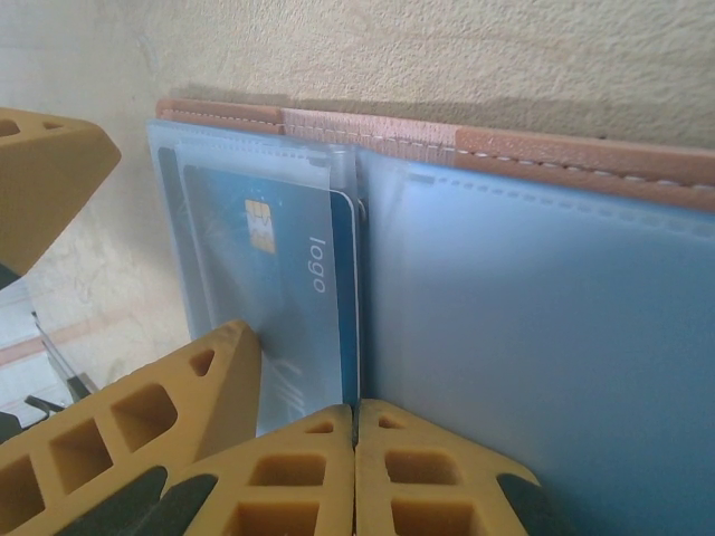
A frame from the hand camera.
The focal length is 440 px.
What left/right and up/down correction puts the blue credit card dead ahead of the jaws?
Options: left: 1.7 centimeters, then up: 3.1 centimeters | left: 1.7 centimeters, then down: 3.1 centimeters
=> left: 1.7 centimeters, then up: 3.1 centimeters
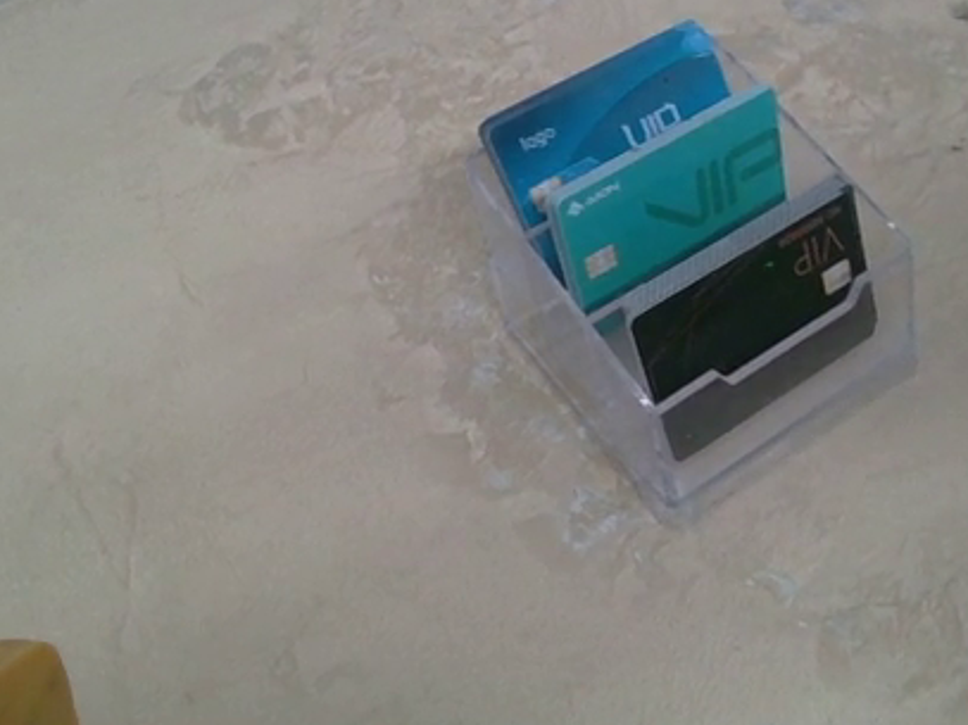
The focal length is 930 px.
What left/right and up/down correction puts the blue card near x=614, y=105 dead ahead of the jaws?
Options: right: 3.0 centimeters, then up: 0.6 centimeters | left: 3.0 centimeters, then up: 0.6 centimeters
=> right: 3.0 centimeters, then up: 0.6 centimeters
